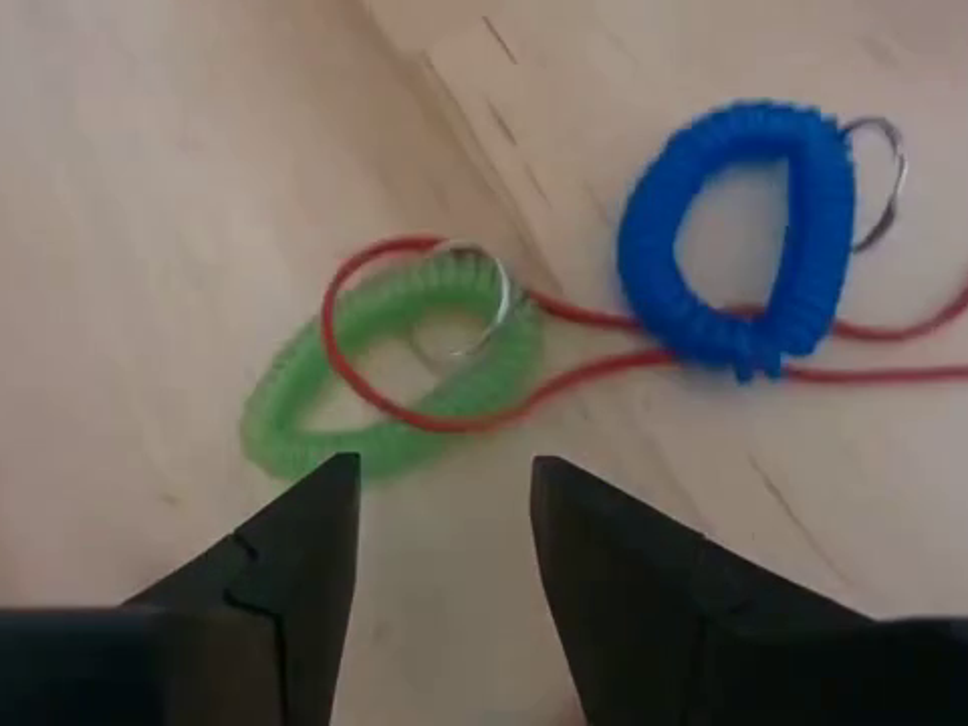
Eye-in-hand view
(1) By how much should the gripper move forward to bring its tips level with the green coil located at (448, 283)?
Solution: About 0.035 meters along the axis.
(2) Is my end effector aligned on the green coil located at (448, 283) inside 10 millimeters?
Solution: No
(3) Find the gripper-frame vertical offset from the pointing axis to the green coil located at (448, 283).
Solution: Move the gripper 0.025 meters up.
